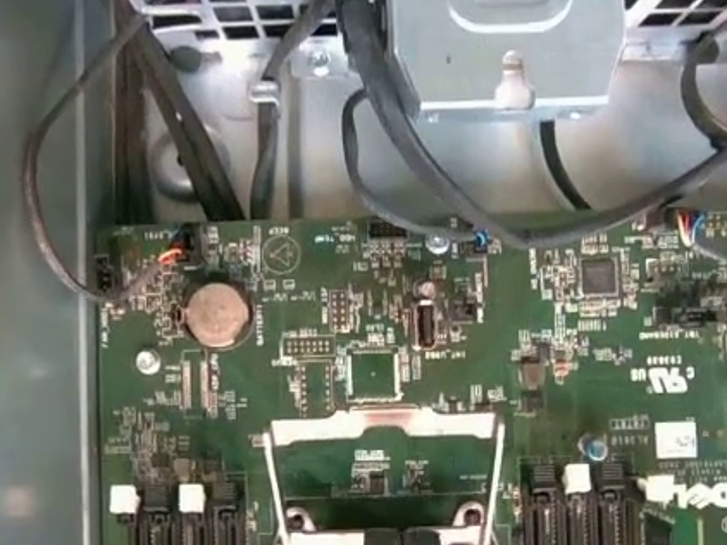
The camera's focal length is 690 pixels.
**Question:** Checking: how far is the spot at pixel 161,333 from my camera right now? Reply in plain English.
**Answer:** 0.220 m, roughly.

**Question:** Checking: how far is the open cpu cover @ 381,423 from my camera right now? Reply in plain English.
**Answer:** 0.217 m, roughly.

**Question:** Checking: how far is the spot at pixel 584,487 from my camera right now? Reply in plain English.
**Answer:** 0.198 m, roughly.

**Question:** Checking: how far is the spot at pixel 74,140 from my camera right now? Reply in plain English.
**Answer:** 0.214 m, roughly.

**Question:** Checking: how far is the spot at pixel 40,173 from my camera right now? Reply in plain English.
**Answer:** 0.190 m, roughly.

